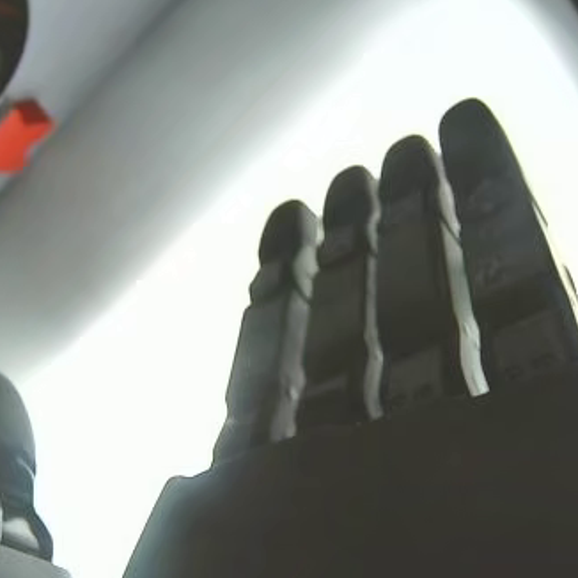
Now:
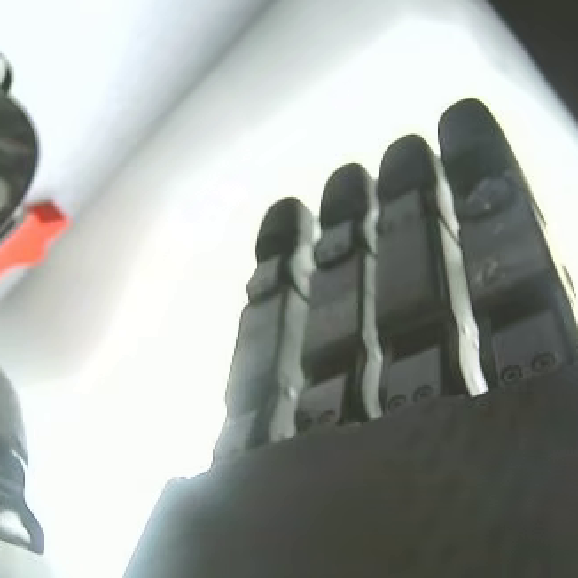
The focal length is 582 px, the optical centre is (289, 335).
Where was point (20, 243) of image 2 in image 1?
out of view
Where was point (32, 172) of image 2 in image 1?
[18, 57]
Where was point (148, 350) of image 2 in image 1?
[134, 276]
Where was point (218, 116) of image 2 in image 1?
[221, 17]
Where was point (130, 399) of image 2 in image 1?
[114, 329]
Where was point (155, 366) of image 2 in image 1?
[141, 294]
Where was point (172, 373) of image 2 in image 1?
[160, 302]
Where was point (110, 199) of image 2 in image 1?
[98, 107]
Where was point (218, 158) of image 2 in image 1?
[219, 66]
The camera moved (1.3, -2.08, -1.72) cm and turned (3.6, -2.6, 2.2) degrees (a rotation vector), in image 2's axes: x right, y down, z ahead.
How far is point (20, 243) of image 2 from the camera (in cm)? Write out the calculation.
Same point in image 1: out of view, so can't triangulate
Depth ≈ 31.7 cm
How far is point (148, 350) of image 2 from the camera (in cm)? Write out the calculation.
Same point in image 1: (134, 276)
Lens distortion: small
Without the rotation = (134, 276) rotated by (-3.6, 2.6, -2.2) degrees = (161, 319)
Shift in y = 319 − 350 = -31 px
Pixels from centre = 319 − 335 = -16 px
Depth = (focal length × move down − pixels from centre × move ahead) / shift = (582 × (-2.08) − (-16) × (-1.72)) / (-31) = (-1210.56 − 27.52) / (-31) = -1238.08 / (-31) = 39.9 cm
